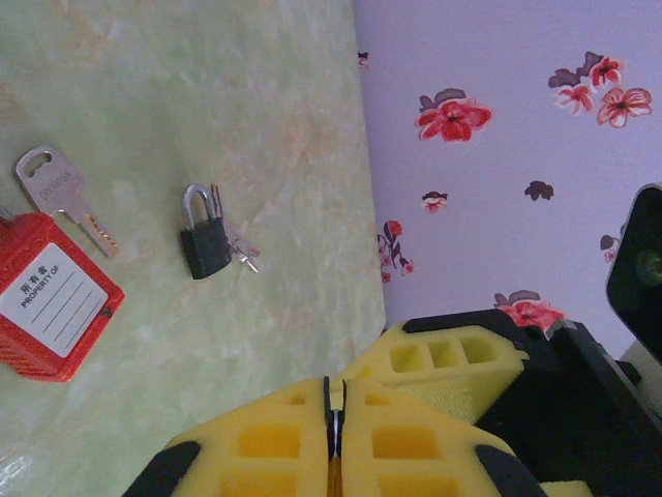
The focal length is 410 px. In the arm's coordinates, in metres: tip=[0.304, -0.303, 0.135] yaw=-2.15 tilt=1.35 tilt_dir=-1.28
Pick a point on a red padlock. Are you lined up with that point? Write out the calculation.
Red padlock: pixel (58, 300)
Spot straight below the gripper: (32, 372)
Error right in the picture ~ 0.000 m
Error up in the picture ~ 0.023 m
Picture right, in the arm's axes = (cos(yaw), sin(yaw)) = (cos(-2.15), sin(-2.15)) = (-0.547, -0.837)
Picture up, in the arm's axes = (-sin(yaw), cos(yaw)) = (0.837, -0.547)
Move = error right * picture right + error up * picture up = 0.000 * (-0.547, -0.837) + 0.023 * (0.837, -0.547) = (0.019, -0.013) m
New position = tip + move = (0.304, -0.303) + (0.019, -0.013) = (0.323, -0.316) m
Length of the move = sqrt(0.019**2 + (-0.013)**2) = 0.023 m
Lined up (within 0.02 m)? 0.023 >= 0.02, so no
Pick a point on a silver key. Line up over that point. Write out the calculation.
Silver key: pixel (54, 185)
Spot straight below the gripper: (32, 372)
Error right in the picture ~ 0.001 m
Error up in the picture ~ 0.069 m
Picture right, in the arm's axes = (cos(yaw), sin(yaw)) = (cos(-2.15), sin(-2.15)) = (-0.547, -0.837)
Picture up, in the arm's axes = (-sin(yaw), cos(yaw)) = (0.837, -0.547)
Move = error right * picture right + error up * picture up = 0.001 * (-0.547, -0.837) + 0.069 * (0.837, -0.547) = (0.057, -0.039) m
New position = tip + move = (0.304, -0.303) + (0.057, -0.039) = (0.361, -0.342) m
Length of the move = sqrt(0.057**2 + (-0.039)**2) = 0.069 m
Lined up before moving (within 0.02 m)? 0.069 >= 0.02, so no
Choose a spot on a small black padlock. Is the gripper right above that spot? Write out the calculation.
Small black padlock: pixel (205, 245)
Spot straight below the gripper: (32, 372)
Error right in the picture ~ 0.084 m
Error up in the picture ~ 0.071 m
Picture right, in the arm's axes = (cos(yaw), sin(yaw)) = (cos(-2.15), sin(-2.15)) = (-0.547, -0.837)
Picture up, in the arm's axes = (-sin(yaw), cos(yaw)) = (0.837, -0.547)
Move = error right * picture right + error up * picture up = 0.084 * (-0.547, -0.837) + 0.071 * (0.837, -0.547) = (0.013, -0.109) m
New position = tip + move = (0.304, -0.303) + (0.013, -0.109) = (0.317, -0.412) m
Length of the move = sqrt(0.013**2 + (-0.109)**2) = 0.110 m
Lined up (within 0.02 m)? 0.110 >= 0.02, so no
